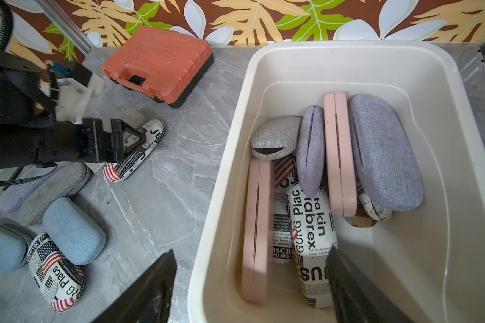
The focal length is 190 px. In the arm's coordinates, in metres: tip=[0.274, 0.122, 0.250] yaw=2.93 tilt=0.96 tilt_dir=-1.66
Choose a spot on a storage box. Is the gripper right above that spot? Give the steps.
Storage box: pixel (434, 256)
Going straight down, the gripper lands at: (265, 262)
Error right in the image ≈ 0.159 m
Error up in the image ≈ 0.007 m
Image right, in the arm's axes = (cos(yaw), sin(yaw)) = (cos(2.93), sin(2.93)) = (-0.978, 0.210)
Image up, in the arm's axes = (-sin(yaw), cos(yaw)) = (-0.210, -0.978)
Move = error right × image right + error up × image up = 0.159 × (-0.978, 0.210) + 0.007 × (-0.210, -0.978) = (-0.157, 0.027) m
Goal = tip + move = (0.274, 0.122) + (-0.157, 0.027) = (0.117, 0.149) m
Length of the move = √((-0.157)² + 0.027²) = 0.159 m
Lined up (within 0.02 m)? 0.159 ≥ 0.02, so no
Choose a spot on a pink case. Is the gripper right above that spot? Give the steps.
Pink case: pixel (341, 169)
Going straight down, the gripper lands at: (265, 262)
Error right in the image ≈ 0.096 m
Error up in the image ≈ 0.094 m
Image right, in the arm's axes = (cos(yaw), sin(yaw)) = (cos(2.93), sin(2.93)) = (-0.978, 0.210)
Image up, in the arm's axes = (-sin(yaw), cos(yaw)) = (-0.210, -0.978)
Move = error right × image right + error up × image up = 0.096 × (-0.978, 0.210) + 0.094 × (-0.210, -0.978) = (-0.114, -0.072) m
Goal = tip + move = (0.274, 0.122) + (-0.114, -0.072) = (0.160, 0.050) m
Length of the move = √((-0.114)² + (-0.072)²) = 0.135 m
Lined up (within 0.02 m)? 0.135 ≥ 0.02, so no
